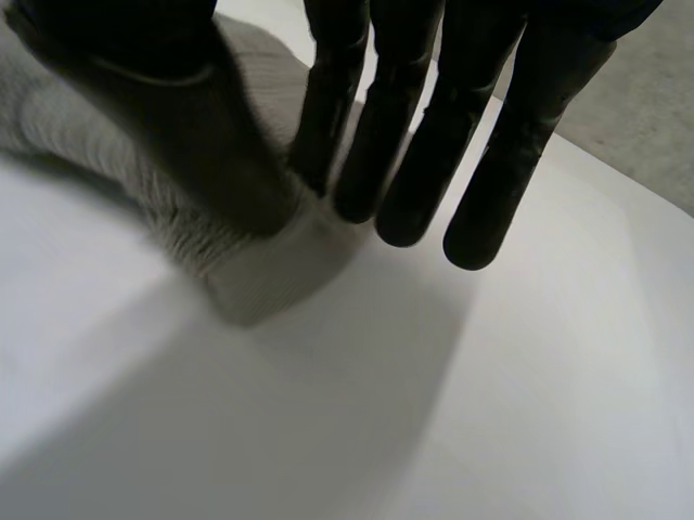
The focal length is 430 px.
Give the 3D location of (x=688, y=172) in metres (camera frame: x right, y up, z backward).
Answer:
(0.423, 0.103, -0.518)

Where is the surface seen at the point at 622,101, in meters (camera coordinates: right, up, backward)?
(0.341, 0.190, -0.516)

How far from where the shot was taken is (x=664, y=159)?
52.3 cm

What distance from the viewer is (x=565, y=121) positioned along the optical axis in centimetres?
55.2

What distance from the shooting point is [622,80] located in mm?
508

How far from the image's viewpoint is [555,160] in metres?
0.47

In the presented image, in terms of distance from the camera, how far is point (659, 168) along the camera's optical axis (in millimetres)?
529

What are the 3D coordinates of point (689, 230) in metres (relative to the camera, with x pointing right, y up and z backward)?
(0.374, 0.028, -0.458)

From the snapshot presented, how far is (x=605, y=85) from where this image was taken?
0.52 m

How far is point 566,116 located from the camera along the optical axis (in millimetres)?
549

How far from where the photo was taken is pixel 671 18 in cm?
46.6

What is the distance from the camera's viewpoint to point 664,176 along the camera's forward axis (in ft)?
1.74
